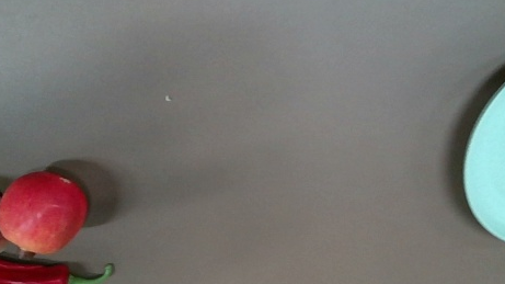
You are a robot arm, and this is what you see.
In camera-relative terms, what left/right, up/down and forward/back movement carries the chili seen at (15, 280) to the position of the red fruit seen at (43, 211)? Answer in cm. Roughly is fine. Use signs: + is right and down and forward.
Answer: [7, -8, -7]
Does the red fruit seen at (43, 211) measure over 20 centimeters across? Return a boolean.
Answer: False
